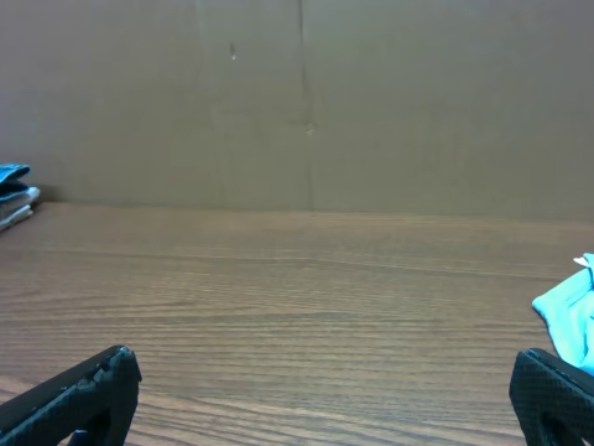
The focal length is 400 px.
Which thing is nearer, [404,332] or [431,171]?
[404,332]

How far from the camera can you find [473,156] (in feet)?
1.83

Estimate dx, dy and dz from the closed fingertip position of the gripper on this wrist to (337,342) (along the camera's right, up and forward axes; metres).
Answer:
(0.031, -0.076, 0.276)

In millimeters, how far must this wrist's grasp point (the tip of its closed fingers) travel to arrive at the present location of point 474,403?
262

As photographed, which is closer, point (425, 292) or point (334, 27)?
point (425, 292)

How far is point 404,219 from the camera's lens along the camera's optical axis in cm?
60.2

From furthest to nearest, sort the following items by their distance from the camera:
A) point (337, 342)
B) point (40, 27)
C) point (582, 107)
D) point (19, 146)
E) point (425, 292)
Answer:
point (19, 146) → point (40, 27) → point (582, 107) → point (425, 292) → point (337, 342)

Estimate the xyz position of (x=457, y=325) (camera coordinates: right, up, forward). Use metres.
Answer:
(0.155, -0.099, 0.379)

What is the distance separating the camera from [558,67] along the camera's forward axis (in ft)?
1.60

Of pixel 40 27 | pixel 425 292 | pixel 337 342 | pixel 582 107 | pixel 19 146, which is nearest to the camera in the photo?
pixel 337 342

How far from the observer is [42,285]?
495 mm

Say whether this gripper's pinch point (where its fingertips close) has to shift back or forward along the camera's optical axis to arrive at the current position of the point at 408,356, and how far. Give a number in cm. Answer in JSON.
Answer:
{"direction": "forward", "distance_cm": 25.4}

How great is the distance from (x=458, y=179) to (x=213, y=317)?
39.6 cm

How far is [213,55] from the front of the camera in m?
0.58

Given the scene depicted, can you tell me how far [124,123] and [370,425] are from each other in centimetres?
57.8

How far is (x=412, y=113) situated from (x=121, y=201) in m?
0.51

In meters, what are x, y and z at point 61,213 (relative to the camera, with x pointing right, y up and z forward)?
(-0.397, 0.016, 0.703)

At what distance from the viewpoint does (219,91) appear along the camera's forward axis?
1.960 feet

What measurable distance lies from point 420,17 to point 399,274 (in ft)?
1.07

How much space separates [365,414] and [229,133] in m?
0.46

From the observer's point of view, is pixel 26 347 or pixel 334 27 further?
pixel 334 27

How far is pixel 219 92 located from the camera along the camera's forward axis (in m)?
0.60

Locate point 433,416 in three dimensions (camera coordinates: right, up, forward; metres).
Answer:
(0.102, -0.144, 0.291)

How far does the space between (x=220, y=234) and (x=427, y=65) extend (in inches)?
14.56

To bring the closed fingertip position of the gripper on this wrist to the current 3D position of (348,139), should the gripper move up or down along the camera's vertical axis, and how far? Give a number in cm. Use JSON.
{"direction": "up", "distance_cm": 15.7}

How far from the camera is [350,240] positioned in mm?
550

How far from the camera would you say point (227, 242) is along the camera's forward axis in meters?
0.57
